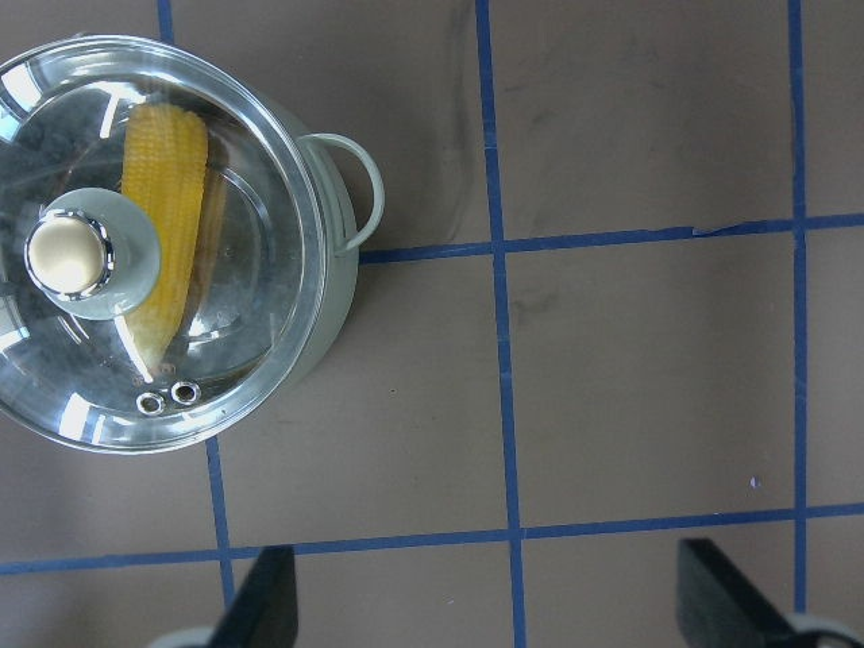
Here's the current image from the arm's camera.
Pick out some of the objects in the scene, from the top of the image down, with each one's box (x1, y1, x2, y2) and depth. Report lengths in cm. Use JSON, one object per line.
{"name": "glass pot lid", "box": [0, 36, 327, 452], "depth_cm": 39.9}
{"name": "yellow corn cob", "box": [122, 104, 208, 373], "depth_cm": 39.6}

